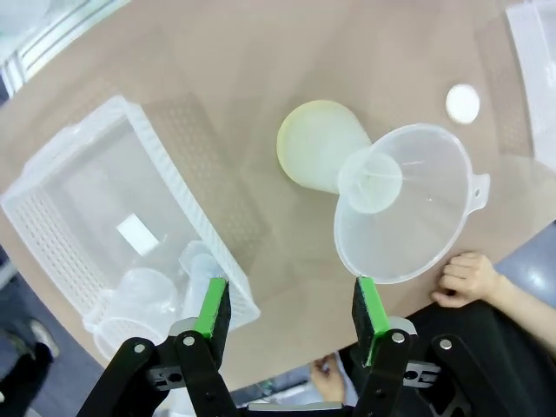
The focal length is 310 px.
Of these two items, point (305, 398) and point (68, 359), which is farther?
point (305, 398)

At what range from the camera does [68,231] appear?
0.369 meters

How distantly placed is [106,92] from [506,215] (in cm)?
62.3

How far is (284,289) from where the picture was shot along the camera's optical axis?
44.3cm

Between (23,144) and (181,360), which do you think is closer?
(181,360)

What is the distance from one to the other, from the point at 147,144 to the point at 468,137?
41.5 centimetres

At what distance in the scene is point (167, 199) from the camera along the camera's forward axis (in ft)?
1.224

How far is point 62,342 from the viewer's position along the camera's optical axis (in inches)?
57.90

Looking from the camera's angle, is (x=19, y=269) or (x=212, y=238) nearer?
(x=212, y=238)

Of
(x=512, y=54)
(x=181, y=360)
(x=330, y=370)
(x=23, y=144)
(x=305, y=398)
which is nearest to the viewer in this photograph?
(x=181, y=360)

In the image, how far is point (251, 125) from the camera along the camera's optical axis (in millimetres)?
354

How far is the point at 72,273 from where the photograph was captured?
349mm

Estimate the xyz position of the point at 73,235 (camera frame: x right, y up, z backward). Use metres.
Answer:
(-0.288, -0.032, -0.372)

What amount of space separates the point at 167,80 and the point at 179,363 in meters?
0.319

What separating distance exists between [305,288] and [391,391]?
1.234ft

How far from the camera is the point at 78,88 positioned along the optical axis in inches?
12.03

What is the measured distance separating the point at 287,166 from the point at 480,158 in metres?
0.296

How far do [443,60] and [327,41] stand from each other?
162 millimetres

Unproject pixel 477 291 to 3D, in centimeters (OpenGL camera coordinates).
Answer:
(31.3, -12.5, -42.5)

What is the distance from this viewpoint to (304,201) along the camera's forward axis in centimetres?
39.6

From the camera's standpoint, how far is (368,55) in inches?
13.24

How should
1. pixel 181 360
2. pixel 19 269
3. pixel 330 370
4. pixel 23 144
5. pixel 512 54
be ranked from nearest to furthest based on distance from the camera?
pixel 181 360
pixel 23 144
pixel 512 54
pixel 19 269
pixel 330 370

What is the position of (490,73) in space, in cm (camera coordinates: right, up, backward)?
(30.5, 20.3, -35.6)
